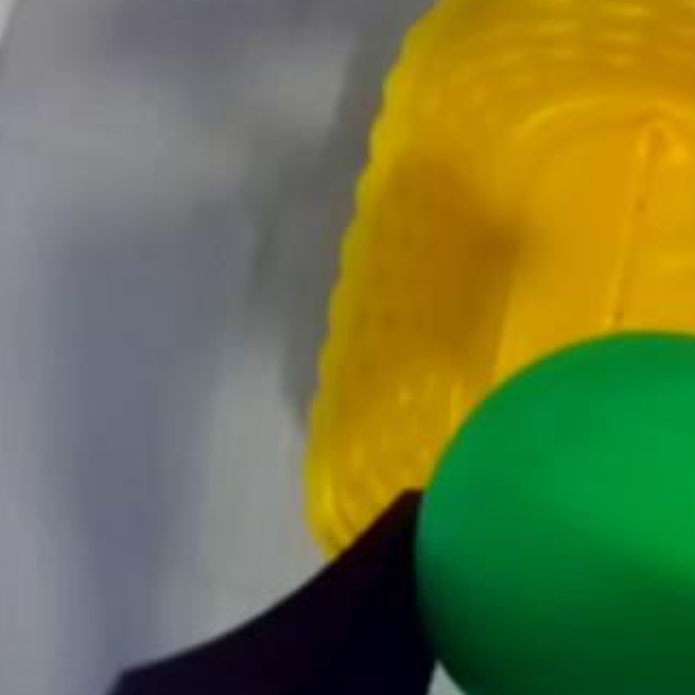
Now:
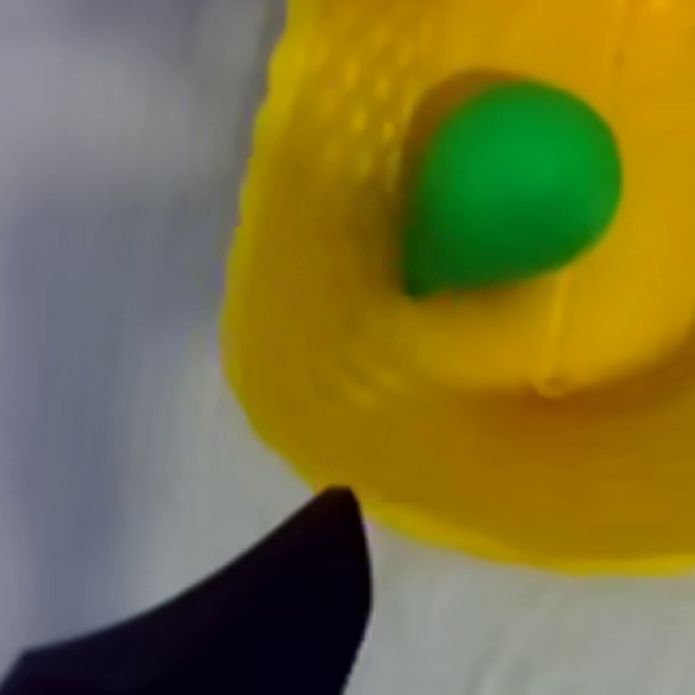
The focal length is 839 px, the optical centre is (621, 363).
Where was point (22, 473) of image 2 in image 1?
[91, 564]
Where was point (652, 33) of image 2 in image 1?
[672, 182]
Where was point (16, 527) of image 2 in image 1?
[84, 611]
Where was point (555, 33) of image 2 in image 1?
[583, 184]
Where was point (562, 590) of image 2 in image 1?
hidden
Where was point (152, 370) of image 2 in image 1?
[215, 479]
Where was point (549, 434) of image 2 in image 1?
hidden
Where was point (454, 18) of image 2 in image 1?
[491, 170]
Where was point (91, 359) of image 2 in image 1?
[158, 466]
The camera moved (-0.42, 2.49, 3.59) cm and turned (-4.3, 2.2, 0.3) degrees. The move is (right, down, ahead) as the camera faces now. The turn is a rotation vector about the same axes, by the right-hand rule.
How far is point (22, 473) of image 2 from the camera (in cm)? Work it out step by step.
Match in image 1: (91, 564)
Lens distortion: too large to triangulate
Estimated depth: about 29.9 cm
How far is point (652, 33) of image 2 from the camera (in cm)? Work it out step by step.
Match in image 1: (672, 182)
Lens distortion: too large to triangulate
Estimated depth: about 30.1 cm
